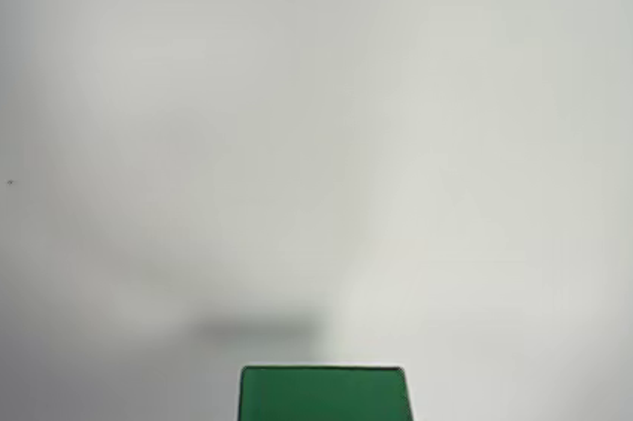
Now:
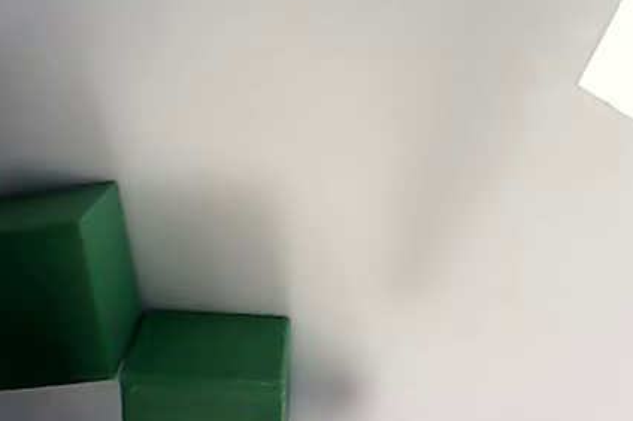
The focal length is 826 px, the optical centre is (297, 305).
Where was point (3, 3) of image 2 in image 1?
out of view
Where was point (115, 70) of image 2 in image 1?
out of view
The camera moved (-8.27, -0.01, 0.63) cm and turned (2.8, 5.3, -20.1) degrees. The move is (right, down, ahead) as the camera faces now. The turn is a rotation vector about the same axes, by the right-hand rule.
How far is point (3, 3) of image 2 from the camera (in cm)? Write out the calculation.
Match in image 1: out of view, so can't triangulate
Estimated depth ~ 9.6 cm
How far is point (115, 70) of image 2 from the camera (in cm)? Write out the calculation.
Match in image 1: out of view, so can't triangulate
Estimated depth ~ 10.0 cm
